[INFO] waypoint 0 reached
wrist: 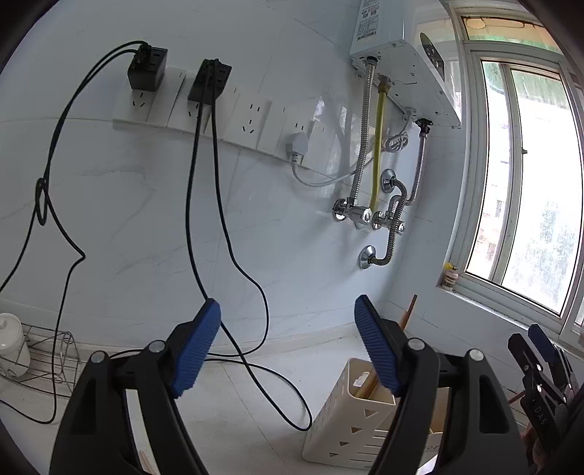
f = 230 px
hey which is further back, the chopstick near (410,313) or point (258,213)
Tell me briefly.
Point (258,213) is more distant.
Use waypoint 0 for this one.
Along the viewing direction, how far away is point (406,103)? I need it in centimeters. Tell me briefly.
Its depth is about 43.2 centimetres.
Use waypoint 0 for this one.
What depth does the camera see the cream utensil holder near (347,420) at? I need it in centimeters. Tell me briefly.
I'd say 18.8 centimetres.
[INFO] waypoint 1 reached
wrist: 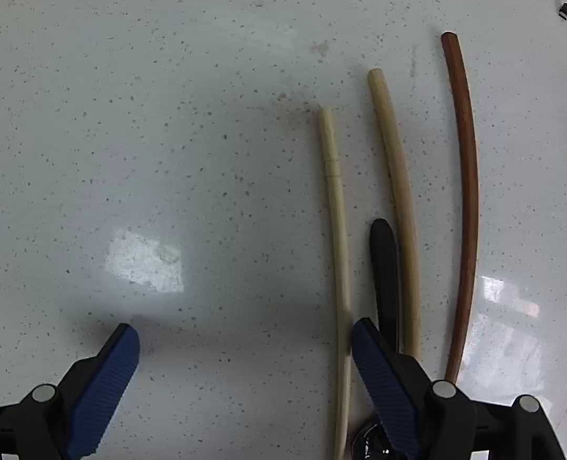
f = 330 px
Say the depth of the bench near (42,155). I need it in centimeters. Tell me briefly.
Estimated at 10.6 centimetres.
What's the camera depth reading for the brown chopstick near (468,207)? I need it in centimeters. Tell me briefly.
Its depth is about 12.9 centimetres.
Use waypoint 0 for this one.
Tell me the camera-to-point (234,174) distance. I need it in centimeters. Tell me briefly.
It's about 32.3 centimetres away.
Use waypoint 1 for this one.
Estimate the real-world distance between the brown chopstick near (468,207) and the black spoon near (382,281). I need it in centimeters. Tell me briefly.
I'd say 5.4 centimetres.
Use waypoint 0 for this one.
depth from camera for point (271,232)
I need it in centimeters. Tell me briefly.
It's about 39.3 centimetres away.
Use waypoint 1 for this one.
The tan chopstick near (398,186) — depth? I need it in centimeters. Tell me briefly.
It's roughly 12.3 centimetres from the lens.
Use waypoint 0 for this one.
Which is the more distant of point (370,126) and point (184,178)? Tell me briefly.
Point (370,126).
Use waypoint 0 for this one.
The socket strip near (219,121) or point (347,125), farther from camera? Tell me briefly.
point (347,125)
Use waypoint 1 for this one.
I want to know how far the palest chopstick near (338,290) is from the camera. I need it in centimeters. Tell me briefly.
12.6 centimetres from the camera.
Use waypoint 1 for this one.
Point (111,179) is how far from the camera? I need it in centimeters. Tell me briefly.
11.2 centimetres or so.
